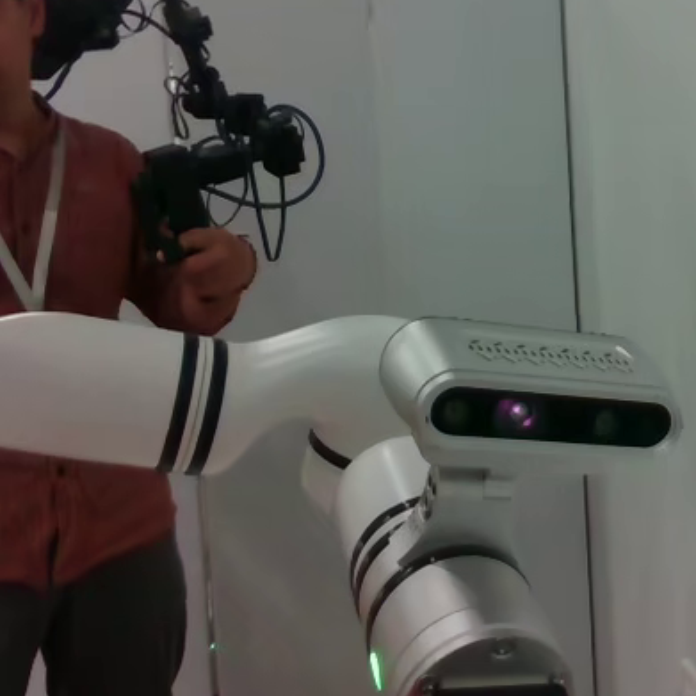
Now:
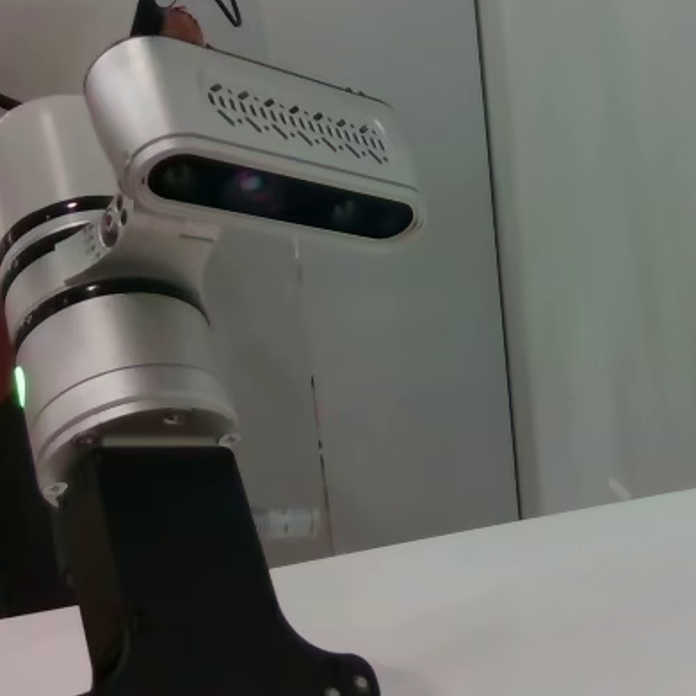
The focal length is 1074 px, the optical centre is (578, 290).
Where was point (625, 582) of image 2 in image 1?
out of view
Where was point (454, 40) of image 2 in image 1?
[551, 227]
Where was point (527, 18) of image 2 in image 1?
[618, 214]
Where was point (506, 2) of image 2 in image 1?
[599, 198]
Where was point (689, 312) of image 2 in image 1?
out of view
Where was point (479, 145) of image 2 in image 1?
[569, 322]
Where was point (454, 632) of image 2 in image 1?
out of view
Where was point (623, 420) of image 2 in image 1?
out of view
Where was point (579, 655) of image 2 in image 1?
out of view
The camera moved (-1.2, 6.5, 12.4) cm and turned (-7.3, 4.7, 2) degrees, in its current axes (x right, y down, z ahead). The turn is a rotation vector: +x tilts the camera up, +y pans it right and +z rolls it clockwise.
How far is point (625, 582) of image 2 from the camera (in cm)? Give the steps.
Match in image 1: out of view, so can't triangulate
Depth ≈ 61.2 cm
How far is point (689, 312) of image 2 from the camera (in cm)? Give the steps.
Match in image 1: out of view, so can't triangulate
Depth ≈ 137.8 cm
